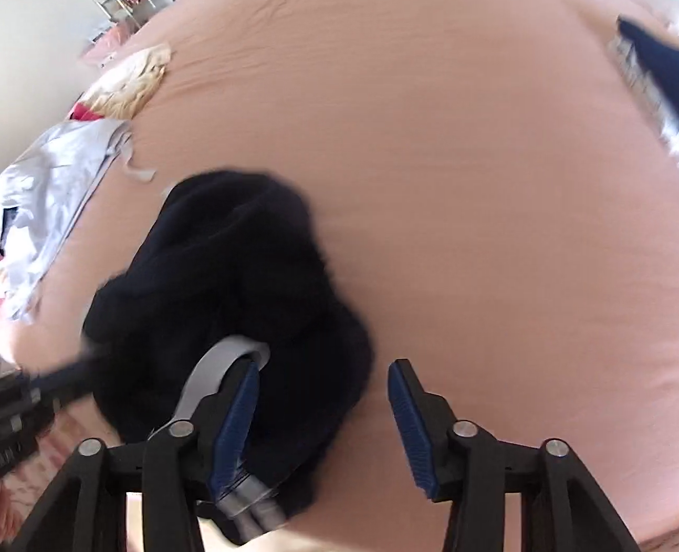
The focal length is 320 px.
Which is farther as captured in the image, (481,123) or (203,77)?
(203,77)

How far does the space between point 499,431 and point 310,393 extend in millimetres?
106

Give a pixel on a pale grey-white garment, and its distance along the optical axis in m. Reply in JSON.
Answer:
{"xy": [59, 180], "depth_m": 0.339}

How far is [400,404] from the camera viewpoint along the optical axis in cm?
9.6

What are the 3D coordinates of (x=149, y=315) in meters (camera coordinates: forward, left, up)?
(0.170, 0.113, -0.024)

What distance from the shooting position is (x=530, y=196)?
18.7cm

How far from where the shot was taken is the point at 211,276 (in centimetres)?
17.7

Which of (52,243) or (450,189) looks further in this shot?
(52,243)

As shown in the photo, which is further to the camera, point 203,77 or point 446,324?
point 203,77

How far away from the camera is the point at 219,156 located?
0.896ft

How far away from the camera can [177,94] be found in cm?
35.8

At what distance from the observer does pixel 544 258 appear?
0.171 meters

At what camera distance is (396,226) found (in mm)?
203

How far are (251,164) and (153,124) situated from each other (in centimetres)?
21.9

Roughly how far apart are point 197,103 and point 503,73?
0.340 m

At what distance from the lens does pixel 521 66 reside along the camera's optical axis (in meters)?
0.233

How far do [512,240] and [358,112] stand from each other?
0.163m

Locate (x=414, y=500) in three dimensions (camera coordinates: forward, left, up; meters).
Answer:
(0.141, -0.042, -0.120)
